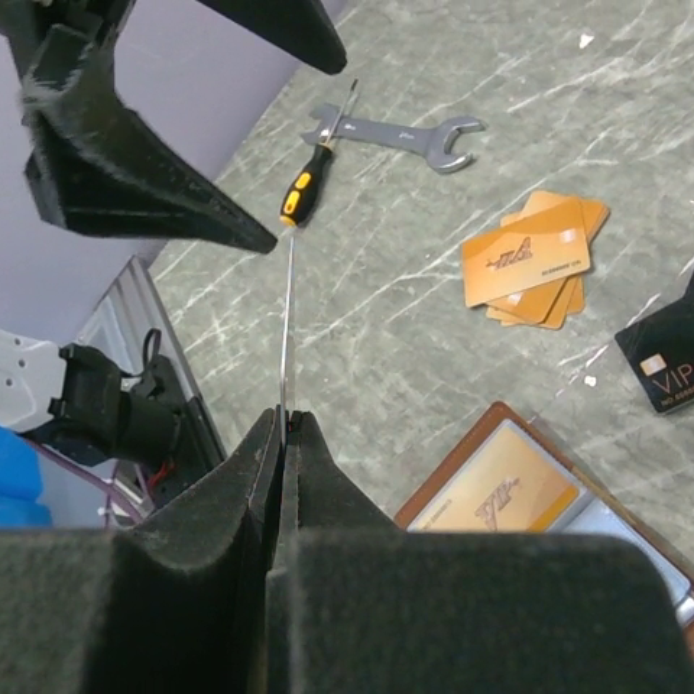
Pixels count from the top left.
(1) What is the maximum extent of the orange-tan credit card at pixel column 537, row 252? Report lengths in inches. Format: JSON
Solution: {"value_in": 3.3}
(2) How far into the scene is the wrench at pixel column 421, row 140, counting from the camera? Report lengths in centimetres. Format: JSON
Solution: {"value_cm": 52.2}
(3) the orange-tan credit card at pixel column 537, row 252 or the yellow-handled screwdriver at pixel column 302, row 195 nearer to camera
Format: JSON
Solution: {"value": "orange-tan credit card"}
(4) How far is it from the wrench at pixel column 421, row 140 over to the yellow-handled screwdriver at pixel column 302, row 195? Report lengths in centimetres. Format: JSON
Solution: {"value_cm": 12.2}
